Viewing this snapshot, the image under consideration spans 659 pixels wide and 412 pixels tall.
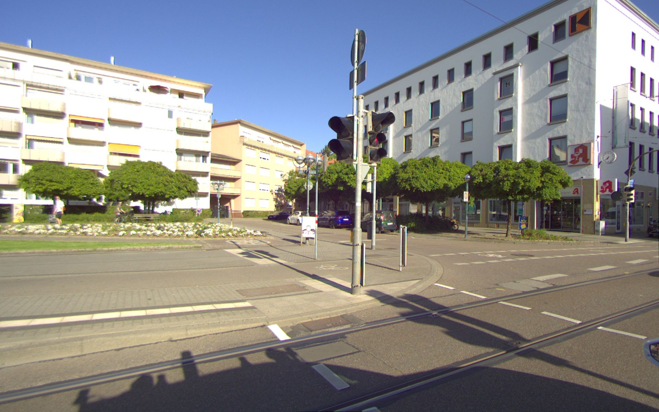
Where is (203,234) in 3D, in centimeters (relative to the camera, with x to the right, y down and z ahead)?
(-623, 122, 1637)

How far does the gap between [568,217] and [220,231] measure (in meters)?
32.4

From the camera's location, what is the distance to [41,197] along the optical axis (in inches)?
1534

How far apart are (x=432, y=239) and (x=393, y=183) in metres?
9.80

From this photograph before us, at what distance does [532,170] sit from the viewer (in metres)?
19.3

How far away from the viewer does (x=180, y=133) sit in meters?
46.5

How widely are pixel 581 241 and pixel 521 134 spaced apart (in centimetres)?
1358

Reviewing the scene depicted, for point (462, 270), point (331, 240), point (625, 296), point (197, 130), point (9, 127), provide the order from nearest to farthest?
point (625, 296) → point (462, 270) → point (331, 240) → point (9, 127) → point (197, 130)

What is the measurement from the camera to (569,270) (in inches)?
350

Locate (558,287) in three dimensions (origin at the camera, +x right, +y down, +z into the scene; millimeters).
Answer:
(4655, 1564, 6954)

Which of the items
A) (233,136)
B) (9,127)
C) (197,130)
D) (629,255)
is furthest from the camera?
(233,136)

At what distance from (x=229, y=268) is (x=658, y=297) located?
355 inches

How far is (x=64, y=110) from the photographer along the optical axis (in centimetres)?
3970

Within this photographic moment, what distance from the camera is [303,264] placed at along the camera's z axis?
936 cm

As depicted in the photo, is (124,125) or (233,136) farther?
(233,136)

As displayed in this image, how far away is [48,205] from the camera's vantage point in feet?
108

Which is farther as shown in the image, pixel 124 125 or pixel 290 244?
pixel 124 125

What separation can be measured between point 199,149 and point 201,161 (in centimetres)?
229

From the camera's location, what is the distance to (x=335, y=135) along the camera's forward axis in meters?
6.12

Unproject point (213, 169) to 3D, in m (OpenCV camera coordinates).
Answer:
(-18.50, -5.88, 52.82)

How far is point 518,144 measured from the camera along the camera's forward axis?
29407 millimetres

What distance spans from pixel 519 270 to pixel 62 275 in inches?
418

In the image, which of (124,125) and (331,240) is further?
(124,125)
